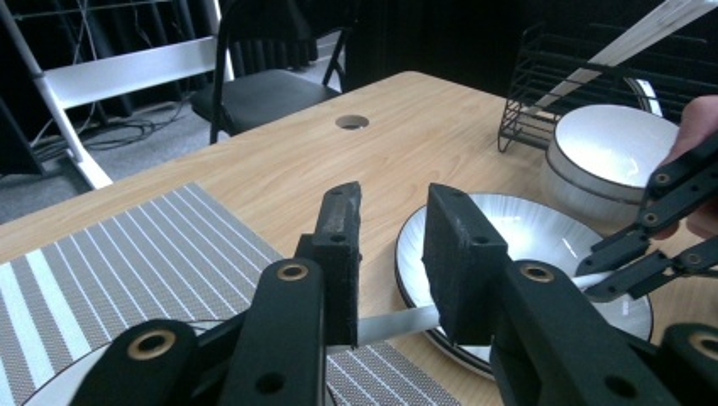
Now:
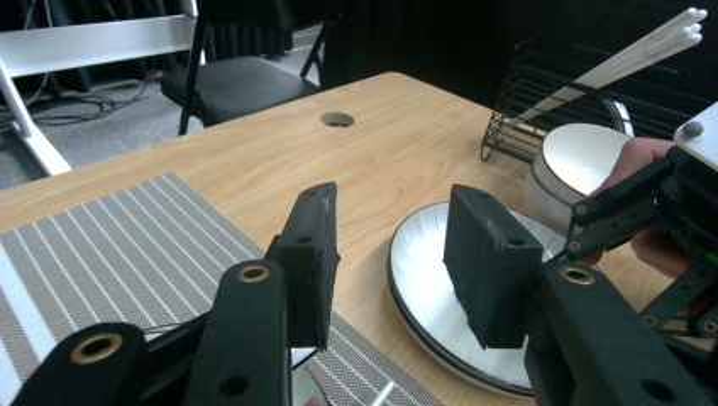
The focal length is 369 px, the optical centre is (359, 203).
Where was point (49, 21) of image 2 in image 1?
[94, 54]
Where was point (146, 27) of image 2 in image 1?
[178, 52]
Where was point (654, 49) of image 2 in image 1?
[669, 19]
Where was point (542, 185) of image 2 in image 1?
[557, 171]
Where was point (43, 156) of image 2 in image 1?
[93, 178]
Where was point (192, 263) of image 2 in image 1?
[210, 266]
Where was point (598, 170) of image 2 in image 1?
[621, 151]
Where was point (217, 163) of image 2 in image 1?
[235, 171]
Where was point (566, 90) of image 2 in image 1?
[580, 72]
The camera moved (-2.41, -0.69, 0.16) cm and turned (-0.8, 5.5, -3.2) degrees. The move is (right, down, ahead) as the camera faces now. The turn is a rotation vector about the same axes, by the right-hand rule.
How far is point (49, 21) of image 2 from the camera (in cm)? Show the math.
In image 1: (94, 54)
Lens distortion: small
Corrected for the turn = (94, 54) rotated by (0.8, -5.5, 3.2) degrees = (44, 19)
Parallax in x = 44 - 49 = -5 px, too small to triangulate
Depth: about 152.6 cm
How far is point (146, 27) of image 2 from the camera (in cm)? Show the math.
In image 1: (178, 52)
Lens distortion: small
Corrected for the turn = (178, 52) rotated by (0.8, -5.5, 3.2) degrees = (140, 26)
Parallax in x = 140 - 146 = -6 px, too small to triangulate
Depth: about 164.9 cm
